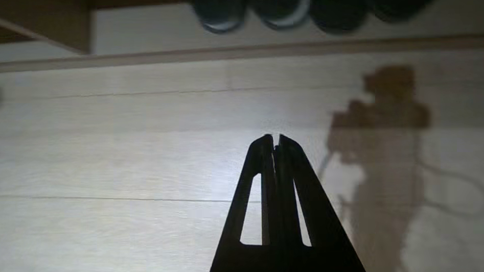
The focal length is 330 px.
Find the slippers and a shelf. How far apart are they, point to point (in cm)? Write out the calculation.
Slippers: at (362, 7), depth ≈ 48.4 cm
Shelf: at (64, 6), depth ≈ 47.4 cm
Gap across the image ≈ 43.1 cm
Depth gap = 48.4 − 47.4 = 1.0 cm
Distance = √(gap across the image² + depth gap²) = √(43.1² + 1.0²) = 43.1 cm
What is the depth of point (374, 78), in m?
0.571
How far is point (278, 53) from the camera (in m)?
0.580
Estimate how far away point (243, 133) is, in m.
0.615
